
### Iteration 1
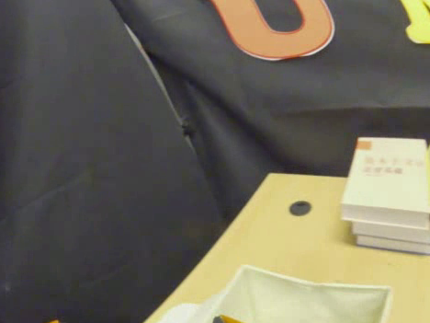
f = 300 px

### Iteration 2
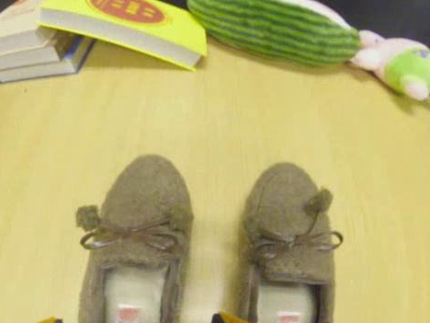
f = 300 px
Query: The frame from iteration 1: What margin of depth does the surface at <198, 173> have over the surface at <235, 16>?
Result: Estimated 31.9 cm.
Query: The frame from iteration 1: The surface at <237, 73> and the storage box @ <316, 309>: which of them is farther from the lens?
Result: The farther one is the surface at <237, 73>.
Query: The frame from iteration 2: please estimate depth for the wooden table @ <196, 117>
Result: Close to 41.8 cm.
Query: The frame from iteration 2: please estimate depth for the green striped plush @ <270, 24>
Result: About 43.9 cm.
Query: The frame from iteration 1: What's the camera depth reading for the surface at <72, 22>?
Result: That's 76.0 cm.
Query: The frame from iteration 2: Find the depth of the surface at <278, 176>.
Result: About 28.4 cm.
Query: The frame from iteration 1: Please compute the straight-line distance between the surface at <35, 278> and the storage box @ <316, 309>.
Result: Close to 82.2 cm.
